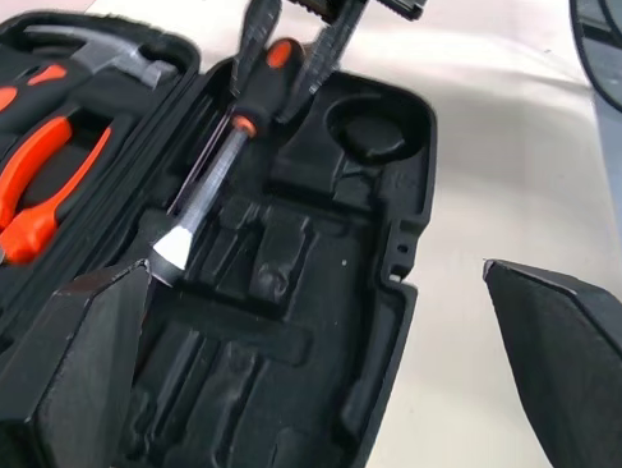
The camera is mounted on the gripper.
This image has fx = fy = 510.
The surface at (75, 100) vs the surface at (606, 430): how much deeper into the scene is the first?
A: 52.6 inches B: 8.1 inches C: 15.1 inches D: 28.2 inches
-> B: 8.1 inches
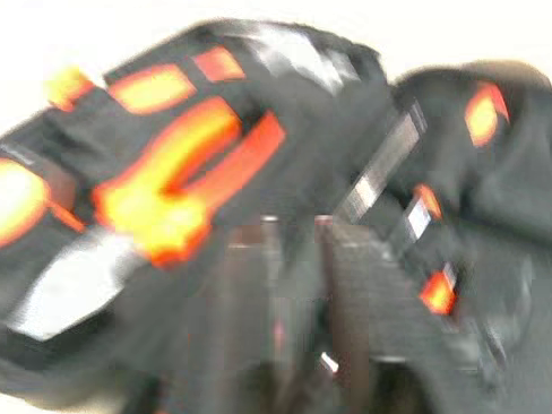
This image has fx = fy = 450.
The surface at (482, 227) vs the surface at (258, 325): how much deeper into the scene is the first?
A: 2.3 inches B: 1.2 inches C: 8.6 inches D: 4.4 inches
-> D: 4.4 inches
